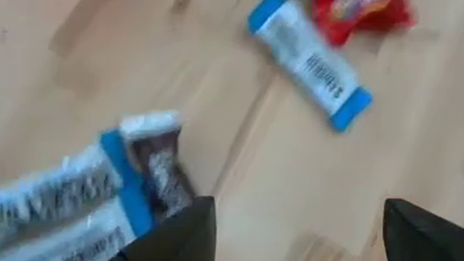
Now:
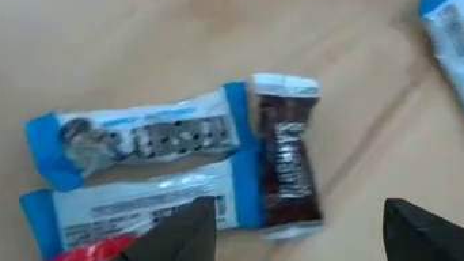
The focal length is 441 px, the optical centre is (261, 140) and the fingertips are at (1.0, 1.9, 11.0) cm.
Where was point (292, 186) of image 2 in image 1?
[176, 203]
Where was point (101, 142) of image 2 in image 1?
[1, 219]
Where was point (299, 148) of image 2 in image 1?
[173, 171]
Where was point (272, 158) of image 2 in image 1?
[152, 186]
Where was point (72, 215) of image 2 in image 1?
out of view
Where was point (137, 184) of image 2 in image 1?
[42, 241]
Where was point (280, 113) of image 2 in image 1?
[151, 147]
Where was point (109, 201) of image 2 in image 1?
out of view
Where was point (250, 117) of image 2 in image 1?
[127, 156]
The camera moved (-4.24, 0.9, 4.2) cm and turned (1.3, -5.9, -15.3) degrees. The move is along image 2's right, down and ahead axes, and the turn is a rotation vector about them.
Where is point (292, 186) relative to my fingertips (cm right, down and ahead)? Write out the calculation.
In image 1: (176, 203)
Lens distortion: small
Corrected for the turn = (176, 203) rotated by (-1.3, 5.9, 15.3) degrees = (207, 194)
Shift in x = 207 − 292 = -85 px
Pixels from centre = 207 − 261 = -54 px
Depth = (focal length × move right − pixels from centre × move ahead) / shift = (441 × (-4.24) − (-54) × 4.2) / (-85) = (-1869.84 − (-226.8)) / (-85) = -1643.04 / (-85) = 19.3 cm
Right of the camera = (x − centre x) × depth / focal length = (292 − 261) × 19.3 / 441 = 1.4 cm
Down from the camera = (y − centre y) × depth / focal length = (186 − 140) × 19.3 / 441 = 2.0 cm
Offset = (right, down, depth) − fingertips = (1.4, 2.0, 19.3) − (1.0, 1.9, 11.0) = (0.4, 0.1, 8.3) cm
Would the fingertips close on that exact spot? no
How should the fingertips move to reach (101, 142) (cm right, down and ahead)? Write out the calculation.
In image 1: (1, 219)
Lens distortion: small
Corrected for the turn = (1, 219) rotated by (-1.3, 5.9, 15.3) degrees = (46, 163)
Shift in x = 46 − 101 = -55 px
Pixels from centre = 46 − 261 = -215 px
Depth = (focal length × move right − pixels from centre × move ahead) / shift = (441 × (-4.24) − (-215) × 4.2) / (-55) = (-1869.84 − (-903)) / (-55) = -966.84 / (-55) = 17.6 cm
Right of the camera = (x − centre x) × depth / focal length = (101 − 261) × 17.6 / 441 = -6.4 cm
Down from the camera = (y − centre y) × depth / focal length = (142 − 140) × 17.6 / 441 = 0.1 cm
Offset = (right, down, depth) − fingertips = (-6.4, 0.1, 17.6) − (1.0, 1.9, 11.0) = (-7.4, -1.8, 6.6) cm
Would the fingertips close on that exact spot? no
